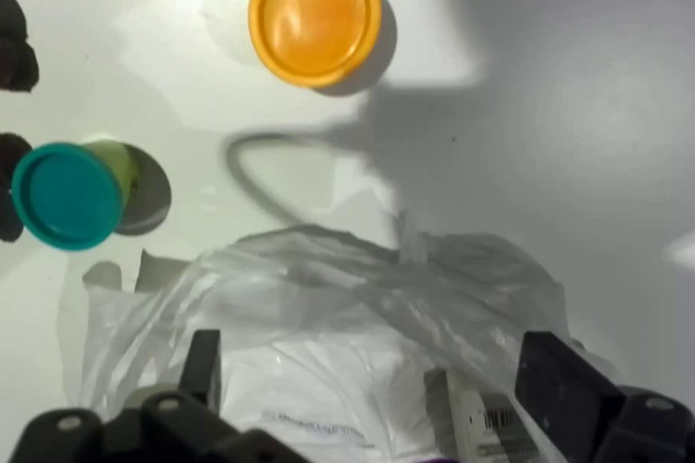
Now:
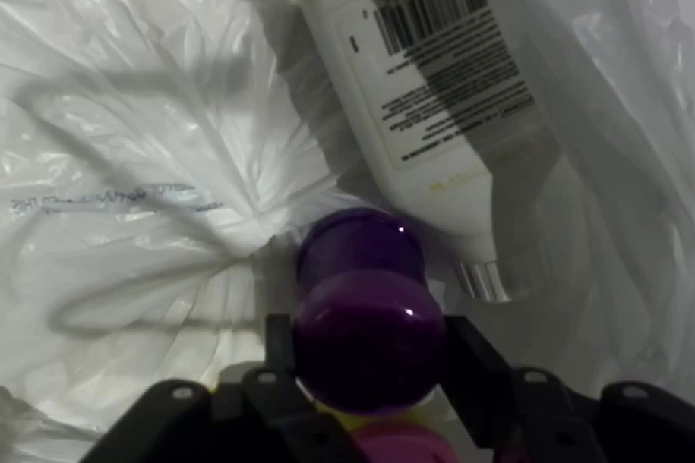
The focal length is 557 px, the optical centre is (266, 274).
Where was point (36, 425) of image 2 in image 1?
out of view
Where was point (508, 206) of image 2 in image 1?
out of view
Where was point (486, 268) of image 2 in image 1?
out of view
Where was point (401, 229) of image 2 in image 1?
out of view
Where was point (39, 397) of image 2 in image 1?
out of view
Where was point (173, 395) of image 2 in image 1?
on the gripper
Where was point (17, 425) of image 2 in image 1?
out of view
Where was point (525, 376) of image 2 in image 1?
on the gripper
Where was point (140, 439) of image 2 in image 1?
on the gripper
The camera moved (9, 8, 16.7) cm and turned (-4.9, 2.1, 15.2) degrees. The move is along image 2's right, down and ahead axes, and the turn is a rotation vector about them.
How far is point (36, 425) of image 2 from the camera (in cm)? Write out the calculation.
In image 1: out of view, so can't triangulate
Estimated depth ≈ 23.2 cm
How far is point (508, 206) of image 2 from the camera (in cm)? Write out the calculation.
In image 1: out of view, so can't triangulate
Estimated depth ≈ 16.2 cm
